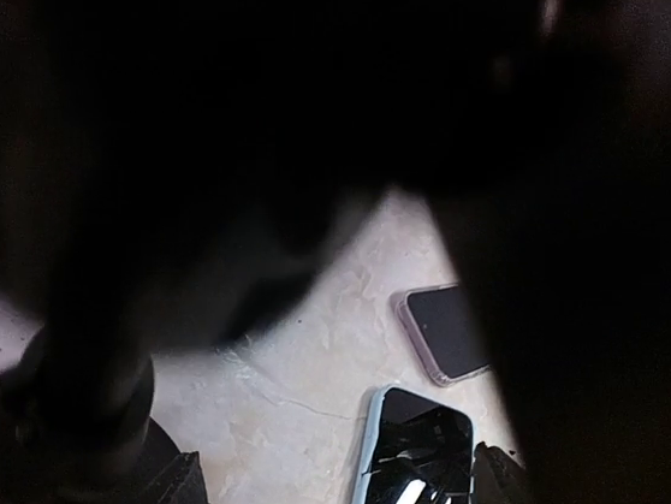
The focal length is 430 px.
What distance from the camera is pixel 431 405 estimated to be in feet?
0.82

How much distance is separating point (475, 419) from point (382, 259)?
0.14 metres

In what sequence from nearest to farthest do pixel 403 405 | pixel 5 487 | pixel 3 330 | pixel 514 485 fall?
pixel 514 485
pixel 5 487
pixel 3 330
pixel 403 405

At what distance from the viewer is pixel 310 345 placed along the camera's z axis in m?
0.25

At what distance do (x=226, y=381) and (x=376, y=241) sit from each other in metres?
0.18

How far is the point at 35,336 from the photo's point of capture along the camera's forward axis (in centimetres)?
17.8

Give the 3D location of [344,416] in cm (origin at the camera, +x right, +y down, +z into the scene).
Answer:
(0.5, 9.4, 23.1)

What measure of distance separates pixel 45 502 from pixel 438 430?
0.22 metres

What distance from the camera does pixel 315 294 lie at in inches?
11.02

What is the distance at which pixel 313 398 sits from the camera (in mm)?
230

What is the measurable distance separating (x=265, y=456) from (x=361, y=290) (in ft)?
0.46

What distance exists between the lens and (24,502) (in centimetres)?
12.4

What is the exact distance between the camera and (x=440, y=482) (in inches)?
8.56

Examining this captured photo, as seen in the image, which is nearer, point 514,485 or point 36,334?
point 514,485

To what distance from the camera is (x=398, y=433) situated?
0.23 metres

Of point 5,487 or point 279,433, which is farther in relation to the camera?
point 279,433

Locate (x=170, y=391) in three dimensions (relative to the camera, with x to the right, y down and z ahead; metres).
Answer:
(-0.084, 0.070, 0.196)

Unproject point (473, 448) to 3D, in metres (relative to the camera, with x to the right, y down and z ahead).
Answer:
(0.092, 0.130, 0.253)

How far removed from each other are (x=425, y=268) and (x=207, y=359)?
0.20m

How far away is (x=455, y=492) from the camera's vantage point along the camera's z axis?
0.22 m

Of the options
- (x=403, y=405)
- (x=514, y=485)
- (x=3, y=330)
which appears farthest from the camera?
(x=403, y=405)

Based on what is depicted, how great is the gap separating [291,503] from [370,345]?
11.7 centimetres

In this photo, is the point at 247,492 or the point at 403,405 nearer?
the point at 247,492
